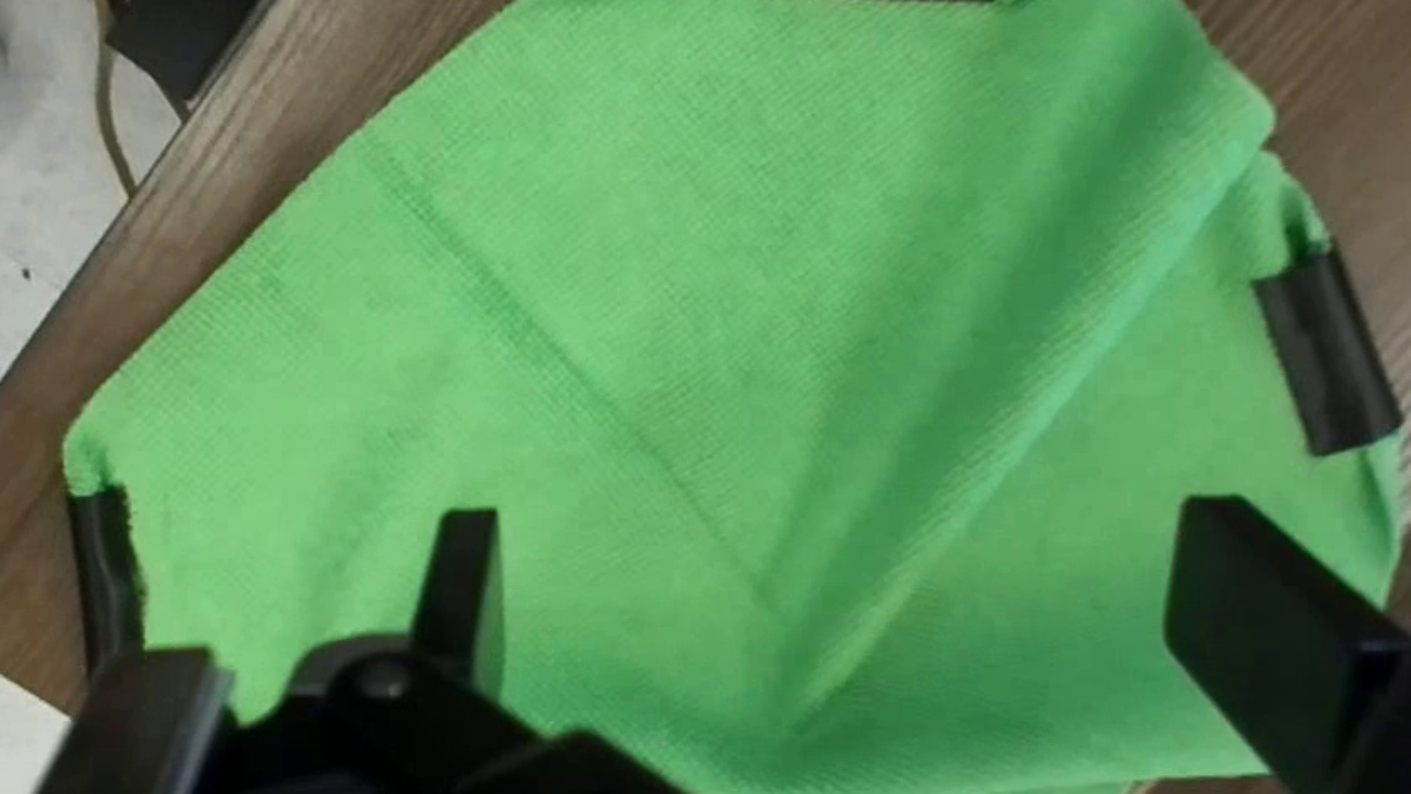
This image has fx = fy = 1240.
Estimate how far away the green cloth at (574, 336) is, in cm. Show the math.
Actual span ≈ 24.6 cm
Opposite edges: (180, 309), (1285, 385)
Span in pixels = √((1285 - 180)² + (385 - 309)²) = 1108 px
Distance from the camera = focal length · actual span / span in pixels = 1240 · 24.6 / 1108 = 27.5 cm
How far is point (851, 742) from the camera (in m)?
0.28
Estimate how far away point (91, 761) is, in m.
0.10
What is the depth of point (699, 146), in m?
0.25
